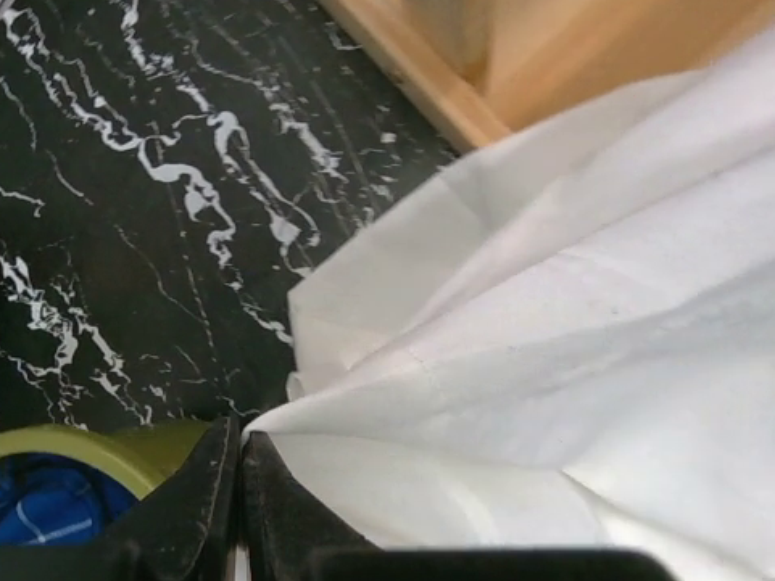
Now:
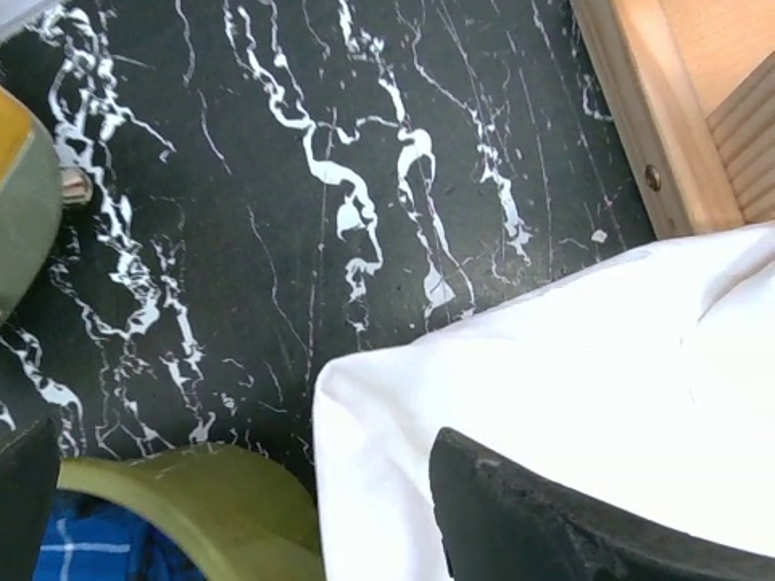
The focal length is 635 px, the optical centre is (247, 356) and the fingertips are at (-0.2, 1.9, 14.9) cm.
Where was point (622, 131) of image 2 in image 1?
[369, 51]
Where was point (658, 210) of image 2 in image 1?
[414, 98]
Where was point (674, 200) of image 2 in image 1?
[412, 85]
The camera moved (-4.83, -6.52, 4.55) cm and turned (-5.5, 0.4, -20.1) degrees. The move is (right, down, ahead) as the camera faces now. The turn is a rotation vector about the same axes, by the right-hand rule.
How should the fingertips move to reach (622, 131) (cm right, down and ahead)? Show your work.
Match in image 1: (369, 51)
Lens distortion: small
With the camera's turn undone = (369, 51) rotated by (5.5, -0.4, 20.1) degrees = (483, 38)
Disparity in x = 483 - 622 = -139 px
Pixels from centre = 483 - 247 = 236 px
Depth = (focal length * move right - pixels from centre * move ahead) / disparity = (635 * (-4.83) - 236 * 4.55) / (-139) = (-3067.05 - 1073.8) / (-139) = -4140.85 / (-139) = 29.8 cm
Right of the camera ~ 17.9 cm
Down from the camera ~ -10.8 cm
From the fingertips = (right, down, depth) - fingertips = (17.9, -10.8, 29.8) - (-0.2, 1.9, 14.9) = (18.1, -12.7, 14.9) cm
Would the fingertips close on that exact spot? no
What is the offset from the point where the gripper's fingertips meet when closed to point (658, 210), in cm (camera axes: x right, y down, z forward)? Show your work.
Match in image 1: (414, 98)
Lens distortion: small
With the camera's turn undone = (414, 98) rotated by (5.5, -0.4, 20.1) degrees = (508, 103)
Disparity in x = 508 - 658 = -150 px
Pixels from centre = 508 - 247 = 261 px
Depth = (focal length * move right - pixels from centre * move ahead) / disparity = (635 * (-4.83) - 261 * 4.55) / (-150) = (-3067.05 - 1187.55) / (-150) = -4254.6 / (-150) = 28.4 cm
Right of the camera ~ 18.7 cm
Down from the camera ~ -6.7 cm
From the fingertips = (right, down, depth) - fingertips = (18.7, -6.7, 28.4) - (-0.2, 1.9, 14.9) = (18.9, -8.6, 13.5) cm
Would the fingertips close on that exact spot? no
